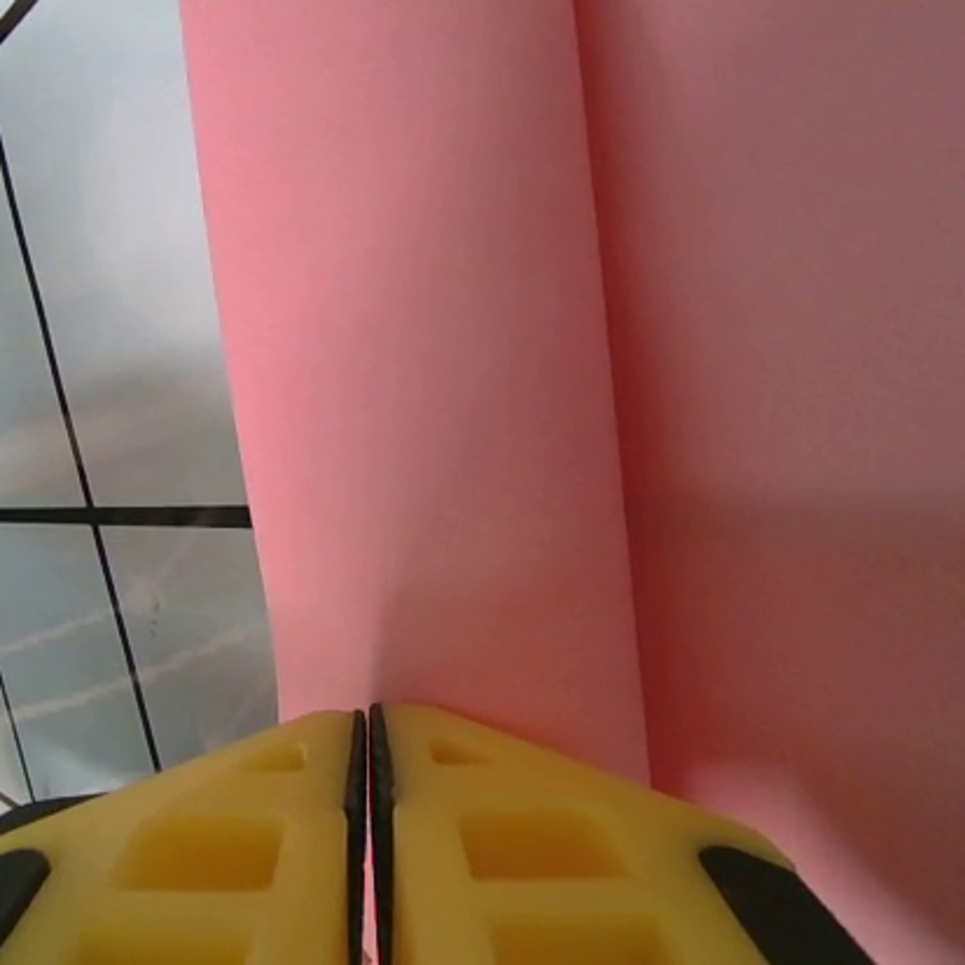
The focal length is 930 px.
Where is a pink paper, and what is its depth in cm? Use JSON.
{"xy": [384, 52], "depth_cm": 8.5}
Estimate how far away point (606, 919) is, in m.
0.057
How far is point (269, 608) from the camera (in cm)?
10.7
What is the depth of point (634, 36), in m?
0.083
